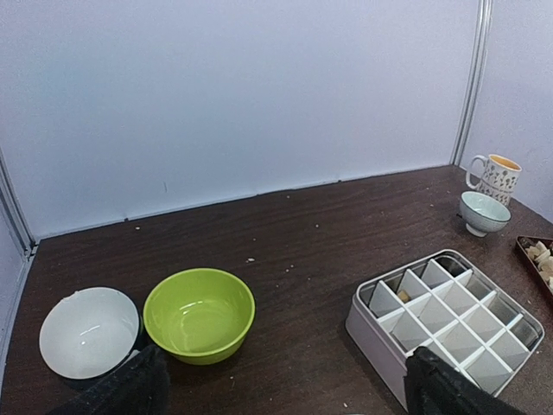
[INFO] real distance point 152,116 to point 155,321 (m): 0.345
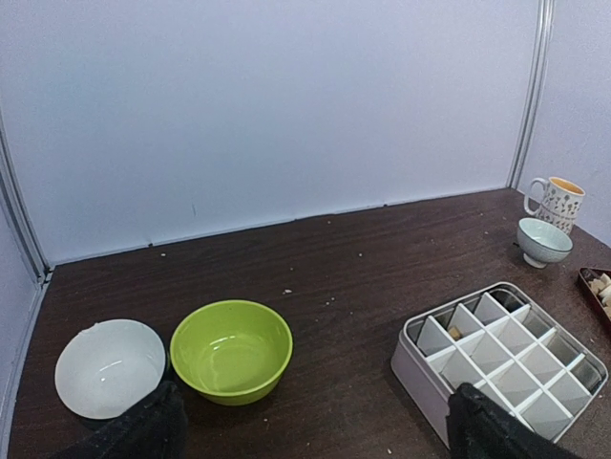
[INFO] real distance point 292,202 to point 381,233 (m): 0.175
